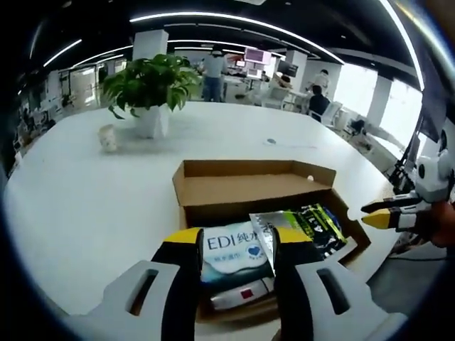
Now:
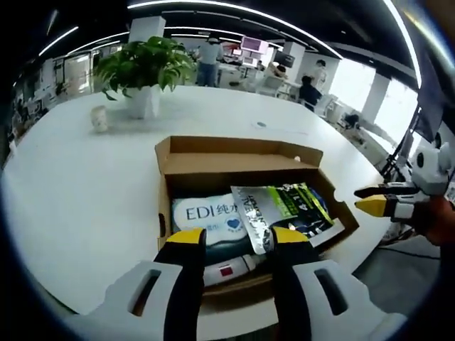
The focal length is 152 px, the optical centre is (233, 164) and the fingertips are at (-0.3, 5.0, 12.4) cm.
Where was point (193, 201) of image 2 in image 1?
[213, 230]
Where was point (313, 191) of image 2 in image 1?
[327, 211]
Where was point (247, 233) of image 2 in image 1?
[267, 259]
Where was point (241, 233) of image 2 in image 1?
[261, 260]
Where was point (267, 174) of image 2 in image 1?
[283, 199]
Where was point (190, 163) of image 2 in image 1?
[206, 191]
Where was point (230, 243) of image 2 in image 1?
[251, 269]
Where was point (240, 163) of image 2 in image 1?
[255, 186]
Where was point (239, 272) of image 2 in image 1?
[259, 294]
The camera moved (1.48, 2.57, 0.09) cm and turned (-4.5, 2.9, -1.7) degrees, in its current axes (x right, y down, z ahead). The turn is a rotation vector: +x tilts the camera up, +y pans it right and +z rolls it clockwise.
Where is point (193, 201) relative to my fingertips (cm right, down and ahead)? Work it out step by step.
Same point in image 1: (213, 230)
Lens distortion: too large to triangulate
Depth by eye ≈ 20.3 cm
Right of the camera ≈ -5.6 cm
Down from the camera ≈ 5.1 cm
From the fingertips = (right, down, depth) − fingertips = (-5.6, 5.1, 20.3) − (-0.3, 5.0, 12.4) = (-5.3, 0.1, 7.9) cm
Would closing now pinch that exact spot? no
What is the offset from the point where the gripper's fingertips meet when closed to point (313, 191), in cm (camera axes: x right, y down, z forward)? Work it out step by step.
Same point in image 1: (327, 211)
Lens distortion: too large to triangulate
Depth by eye ≈ 26.8 cm
Right of the camera ≈ 15.9 cm
Down from the camera ≈ 5.3 cm
From the fingertips = (right, down, depth) − fingertips = (15.9, 5.3, 26.8) − (-0.3, 5.0, 12.4) = (16.2, 0.3, 14.4) cm
Would closing now pinch that exact spot? no
